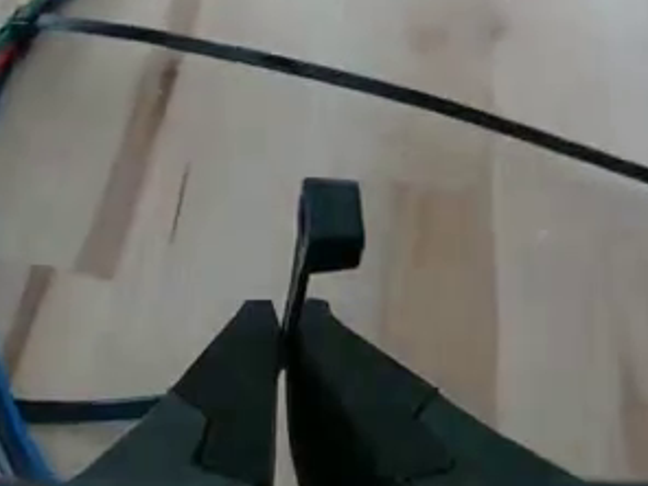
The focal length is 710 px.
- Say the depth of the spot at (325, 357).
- 8.5 cm.
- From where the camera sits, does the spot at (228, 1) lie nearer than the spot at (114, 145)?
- No.
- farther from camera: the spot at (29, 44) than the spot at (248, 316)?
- Yes.
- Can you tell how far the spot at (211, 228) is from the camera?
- 17.4 cm.
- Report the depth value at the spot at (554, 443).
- 16.7 cm.
